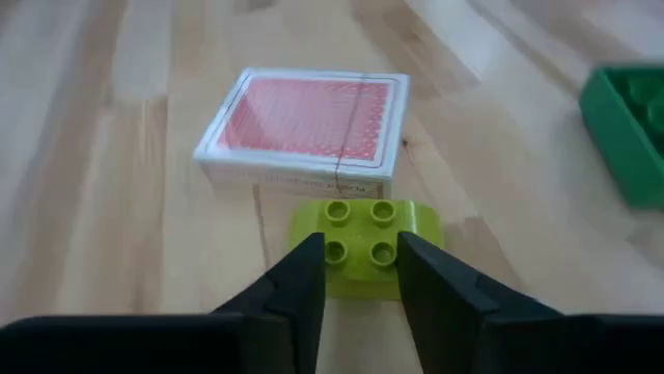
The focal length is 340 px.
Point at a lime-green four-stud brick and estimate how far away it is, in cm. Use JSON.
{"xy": [362, 244], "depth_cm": 11.4}
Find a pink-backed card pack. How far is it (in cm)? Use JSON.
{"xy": [306, 131], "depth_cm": 15.5}
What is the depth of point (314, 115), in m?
0.160
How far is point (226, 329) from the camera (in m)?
0.035
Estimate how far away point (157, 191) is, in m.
0.167
